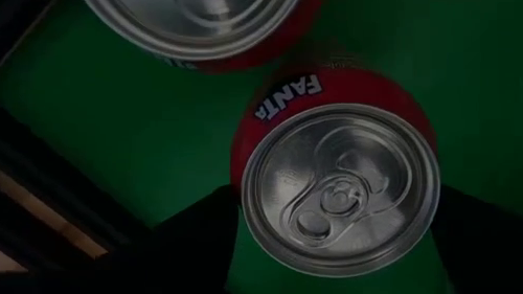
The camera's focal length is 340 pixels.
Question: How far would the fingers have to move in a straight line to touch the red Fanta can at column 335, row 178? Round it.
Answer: 2 centimetres

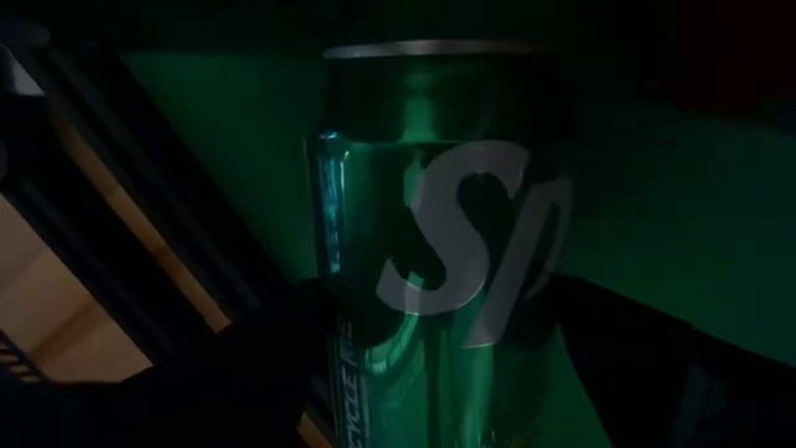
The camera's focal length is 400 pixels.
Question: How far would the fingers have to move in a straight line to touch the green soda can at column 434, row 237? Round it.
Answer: 3 centimetres

